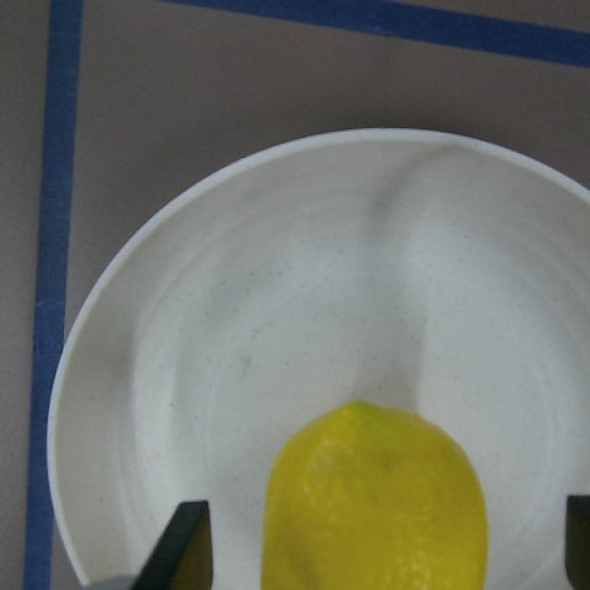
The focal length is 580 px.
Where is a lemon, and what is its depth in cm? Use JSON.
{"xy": [377, 515], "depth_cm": 13.6}
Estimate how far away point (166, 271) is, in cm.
17.3
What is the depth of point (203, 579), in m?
0.14
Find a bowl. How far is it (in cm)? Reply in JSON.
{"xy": [432, 275], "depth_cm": 18.3}
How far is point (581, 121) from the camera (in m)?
0.18
